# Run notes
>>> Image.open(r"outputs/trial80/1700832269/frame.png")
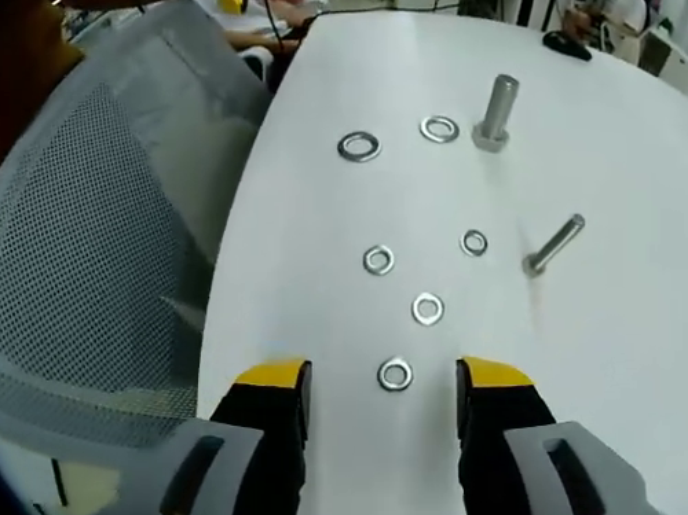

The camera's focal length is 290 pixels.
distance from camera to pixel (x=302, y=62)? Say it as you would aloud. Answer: Thirty centimetres.
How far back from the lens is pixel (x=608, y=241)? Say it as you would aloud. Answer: Sixteen centimetres.
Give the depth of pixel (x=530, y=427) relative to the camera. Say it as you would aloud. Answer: Six centimetres.
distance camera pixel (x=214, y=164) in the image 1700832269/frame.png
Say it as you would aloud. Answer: Twenty-five centimetres.
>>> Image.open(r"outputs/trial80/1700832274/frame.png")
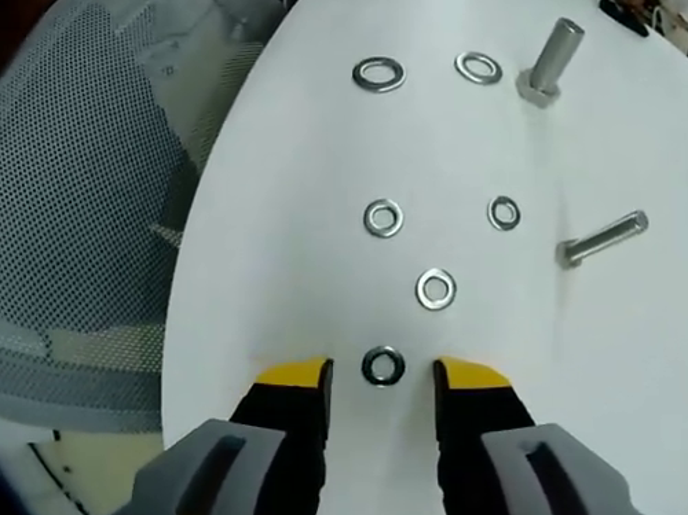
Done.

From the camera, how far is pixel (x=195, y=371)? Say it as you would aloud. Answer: Thirteen centimetres.
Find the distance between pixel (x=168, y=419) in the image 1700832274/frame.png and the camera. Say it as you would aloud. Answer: Thirteen centimetres.
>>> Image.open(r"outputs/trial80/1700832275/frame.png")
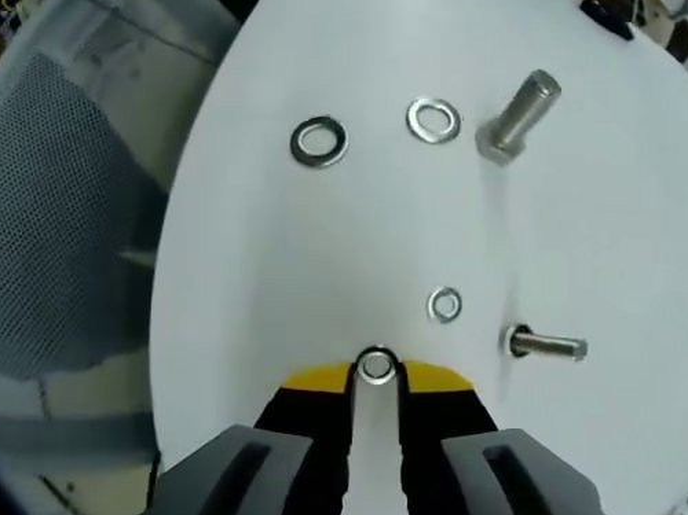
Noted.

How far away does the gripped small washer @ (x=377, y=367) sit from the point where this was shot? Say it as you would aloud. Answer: Twelve centimetres.
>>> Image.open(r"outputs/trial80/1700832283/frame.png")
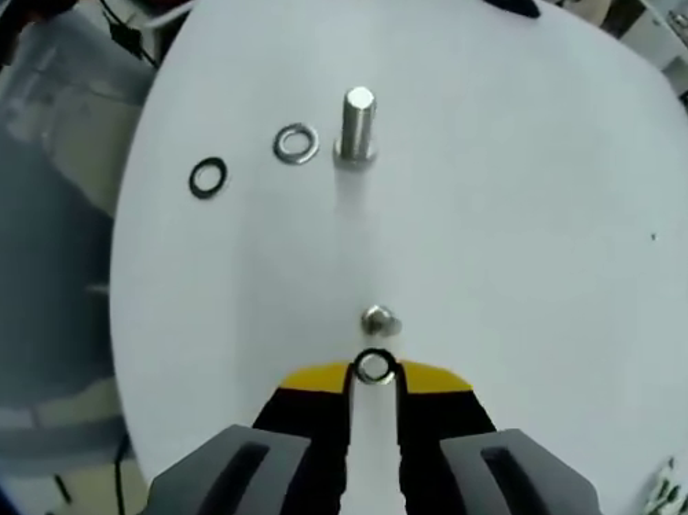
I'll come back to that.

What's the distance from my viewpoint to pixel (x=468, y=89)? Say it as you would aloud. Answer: Twenty-two centimetres.
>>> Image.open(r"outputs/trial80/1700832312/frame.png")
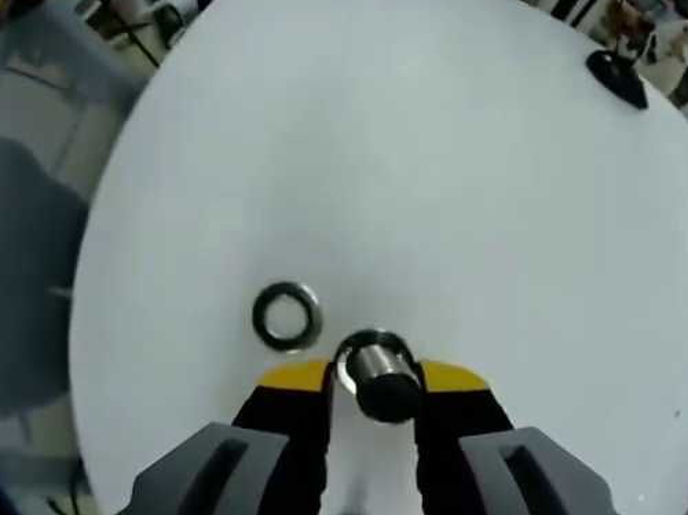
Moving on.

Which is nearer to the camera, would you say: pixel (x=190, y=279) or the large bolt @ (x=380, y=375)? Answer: The large bolt @ (x=380, y=375).
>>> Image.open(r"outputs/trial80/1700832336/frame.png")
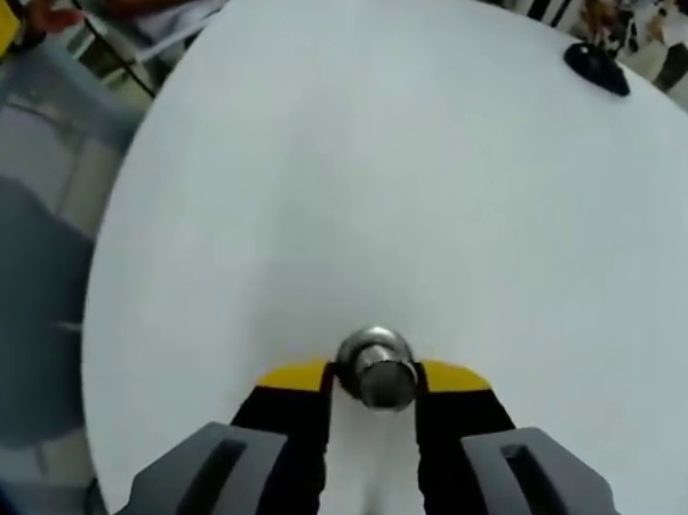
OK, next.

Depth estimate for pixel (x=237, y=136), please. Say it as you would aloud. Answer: Eighteen centimetres.
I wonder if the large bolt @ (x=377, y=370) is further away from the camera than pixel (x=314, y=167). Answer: No.
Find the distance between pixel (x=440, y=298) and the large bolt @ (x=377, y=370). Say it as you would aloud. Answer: Eight centimetres.
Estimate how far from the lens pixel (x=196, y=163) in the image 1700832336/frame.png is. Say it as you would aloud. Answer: Seventeen centimetres.
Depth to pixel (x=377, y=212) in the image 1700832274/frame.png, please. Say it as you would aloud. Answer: Fourteen centimetres.
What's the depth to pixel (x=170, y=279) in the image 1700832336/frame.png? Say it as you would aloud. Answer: Fifteen centimetres.
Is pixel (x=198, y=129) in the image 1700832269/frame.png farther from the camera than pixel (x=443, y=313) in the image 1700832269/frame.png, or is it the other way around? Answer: Pixel (x=198, y=129) in the image 1700832269/frame.png.
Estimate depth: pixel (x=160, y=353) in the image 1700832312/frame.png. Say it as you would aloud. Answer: Fourteen centimetres.
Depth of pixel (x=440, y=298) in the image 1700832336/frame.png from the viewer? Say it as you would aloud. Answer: Fifteen centimetres.
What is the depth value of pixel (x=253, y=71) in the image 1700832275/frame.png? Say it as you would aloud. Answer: Eighteen centimetres.
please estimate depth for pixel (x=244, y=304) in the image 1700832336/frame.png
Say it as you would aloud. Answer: Fifteen centimetres.
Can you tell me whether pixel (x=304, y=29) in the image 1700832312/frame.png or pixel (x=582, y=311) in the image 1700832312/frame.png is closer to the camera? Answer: Pixel (x=582, y=311) in the image 1700832312/frame.png.
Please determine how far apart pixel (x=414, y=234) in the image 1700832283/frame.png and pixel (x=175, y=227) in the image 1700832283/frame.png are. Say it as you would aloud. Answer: Eighteen centimetres.
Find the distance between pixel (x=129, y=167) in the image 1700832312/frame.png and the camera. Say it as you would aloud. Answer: Sixteen centimetres.
